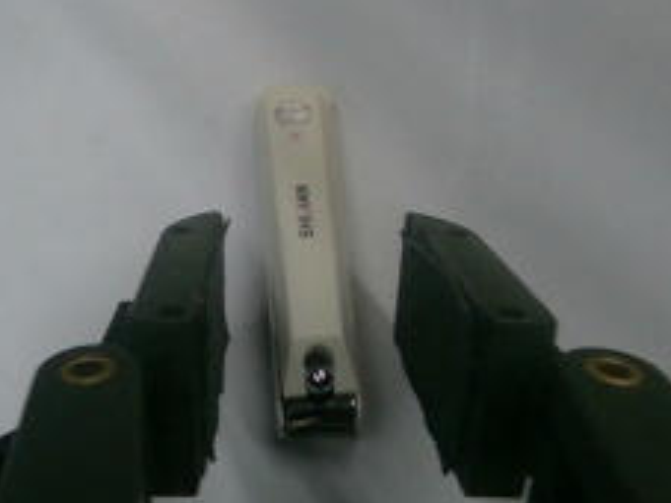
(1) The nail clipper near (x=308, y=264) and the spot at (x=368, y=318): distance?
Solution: 1.4cm
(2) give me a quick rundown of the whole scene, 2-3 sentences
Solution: A cream nail clipper with a small printed picture and lettering lies on a plain pale grey-white surface. Dark gripper fingers come in from the left and right with the clipper in the gap between them. Nothing else is on the surface, and the image is a bit dim and blurry.
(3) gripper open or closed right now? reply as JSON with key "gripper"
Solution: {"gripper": "open"}
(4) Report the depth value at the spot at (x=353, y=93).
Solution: 13.9cm
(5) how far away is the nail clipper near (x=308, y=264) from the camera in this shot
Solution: 11.0cm
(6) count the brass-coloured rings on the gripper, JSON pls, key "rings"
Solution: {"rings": 2}
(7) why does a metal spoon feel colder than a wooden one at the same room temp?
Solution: Metal conducts heat away from your hand faster than wood does.
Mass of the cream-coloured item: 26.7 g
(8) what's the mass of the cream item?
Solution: 26.7 g
